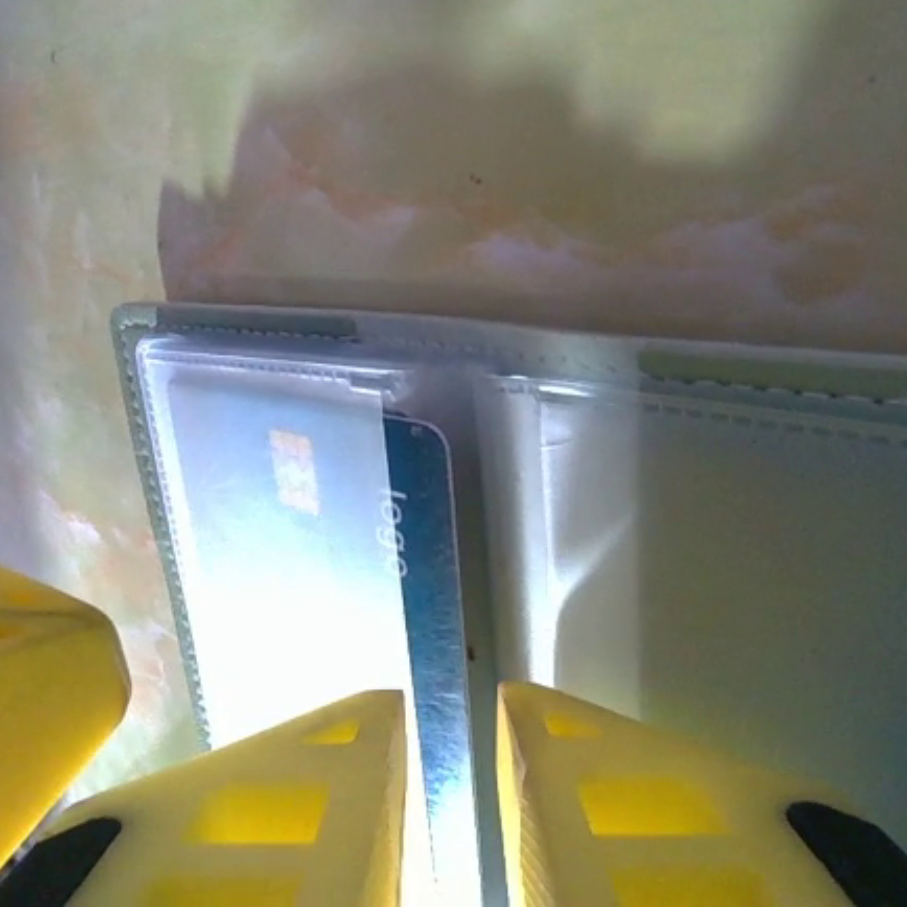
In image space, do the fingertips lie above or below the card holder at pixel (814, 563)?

below

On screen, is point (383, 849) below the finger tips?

yes

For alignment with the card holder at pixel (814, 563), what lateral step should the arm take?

right by 1.3in

